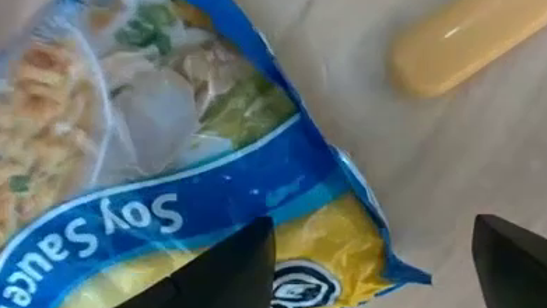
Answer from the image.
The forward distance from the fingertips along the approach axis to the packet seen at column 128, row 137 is 7 millimetres.
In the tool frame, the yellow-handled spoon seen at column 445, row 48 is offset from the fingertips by 17 millimetres right, 42 millimetres up and 27 millimetres forward.
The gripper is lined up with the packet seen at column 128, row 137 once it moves 61 millimetres left and 24 millimetres up.
